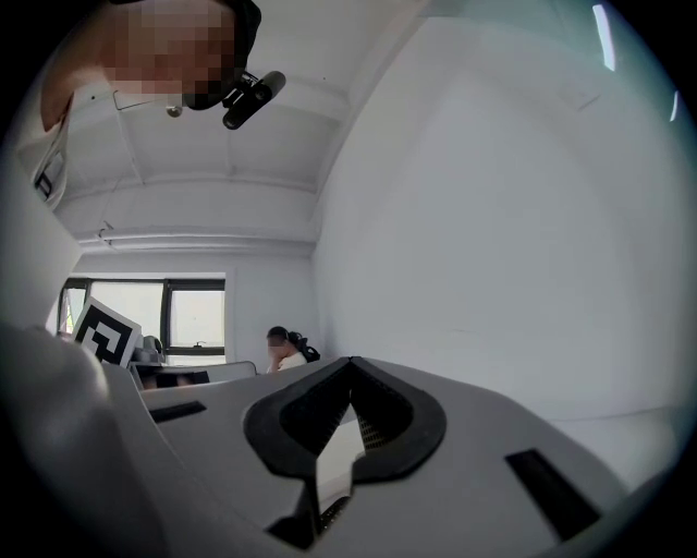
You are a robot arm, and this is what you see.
Query: I'm wondering how far the spot at pixel [215, 209] is from the spot at pixel [285, 244]. Report lengths in m. Leave out the unit.
Result: 1.09
Query: Checking: how far is the spot at pixel [400, 318] from the spot at pixel [278, 157] (m)? Leave out the unit.
Result: 2.55
Query: Which of the spot at pixel [278, 157] and the spot at pixel [215, 209] is at the front, depth-wise?
Result: spot at pixel [215, 209]
Query: Tell me the distance between the spot at pixel [457, 318] and the spot at pixel [402, 262]. Report lengths in m. Leave out the unit.
Result: 0.31
Query: How far into the scene is the spot at pixel [301, 193], counting from the camera (m)? Leave out the unit.
Result: 2.28
Query: Please report the distance between the lens and the spot at pixel [457, 318]. Report lengths in m. Leave out the unit.
Result: 0.44
Query: Work out how far the spot at pixel [285, 244] is from the camera's viewpoint. Report lengths in m. Leave out the unit.
Result: 1.78
